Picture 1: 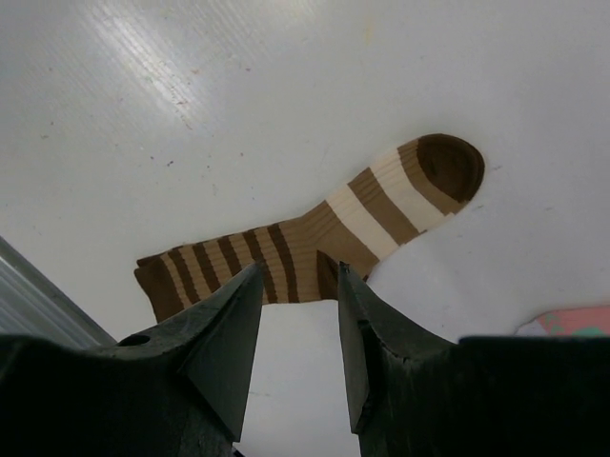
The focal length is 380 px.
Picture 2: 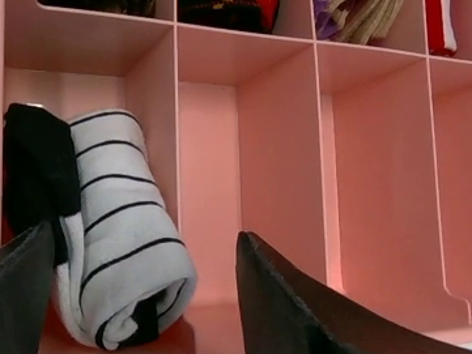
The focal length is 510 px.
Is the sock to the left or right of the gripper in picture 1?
right
